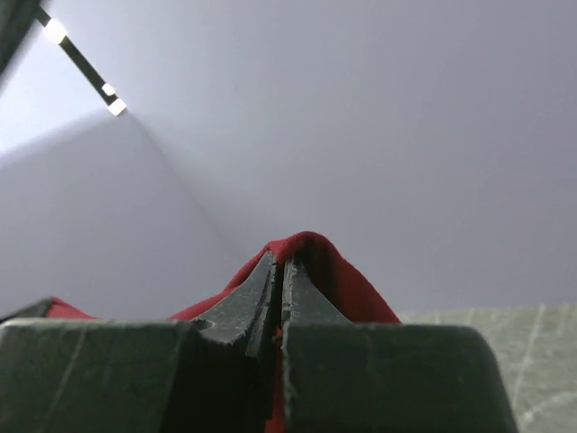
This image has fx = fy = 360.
- Tell me the distance from the camera to the point at (x=151, y=203).
A) 17 centimetres B) 57 centimetres C) 104 centimetres D) 32 centimetres
- C
- What distance is the point at (x=149, y=38) from the camera at?
A) 24 centimetres B) 45 centimetres C) 85 centimetres D) 161 centimetres
- C
- Can you estimate how far the point at (x=151, y=203) is from the point at (x=81, y=108)?
A) 35 centimetres B) 50 centimetres C) 72 centimetres
- A
- Give me the depth of the point at (x=81, y=108).
A) 55 centimetres B) 103 centimetres
- B
- Find the depth of the point at (x=341, y=140).
A) 79 centimetres B) 41 centimetres C) 154 centimetres
- A
- What is the depth value of the point at (x=291, y=60)?
A) 131 centimetres B) 73 centimetres
- B
- Of the point at (x=97, y=290) and the point at (x=483, y=118), which has the smaller depth?
A) the point at (x=97, y=290) B) the point at (x=483, y=118)
- B
- How far does the point at (x=149, y=38) sit from the point at (x=341, y=140)?
A) 24 centimetres B) 11 centimetres C) 53 centimetres
- C
